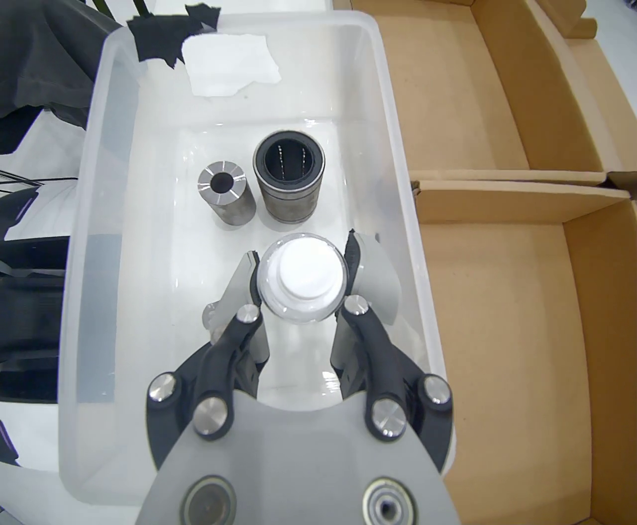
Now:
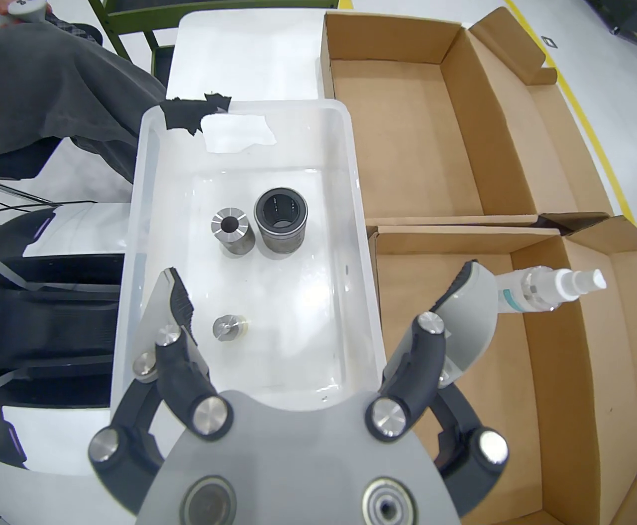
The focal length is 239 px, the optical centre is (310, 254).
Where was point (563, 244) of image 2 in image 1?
[632, 211]
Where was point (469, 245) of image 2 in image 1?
[523, 210]
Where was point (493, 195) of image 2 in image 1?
[544, 154]
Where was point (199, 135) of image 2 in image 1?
[181, 69]
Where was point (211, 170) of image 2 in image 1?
[200, 123]
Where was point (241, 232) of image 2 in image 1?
[235, 194]
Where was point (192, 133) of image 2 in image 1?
[171, 65]
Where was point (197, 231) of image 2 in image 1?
[184, 198]
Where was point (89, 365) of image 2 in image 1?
hidden
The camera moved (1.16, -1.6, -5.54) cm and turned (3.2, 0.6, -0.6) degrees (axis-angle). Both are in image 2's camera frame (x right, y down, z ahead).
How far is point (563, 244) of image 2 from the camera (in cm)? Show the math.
In image 1: (632, 211)
Lens distortion: too large to triangulate
Depth ≈ 23.3 cm
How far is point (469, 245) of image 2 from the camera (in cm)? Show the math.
In image 1: (523, 210)
Lens distortion: too large to triangulate
Depth ≈ 26.4 cm
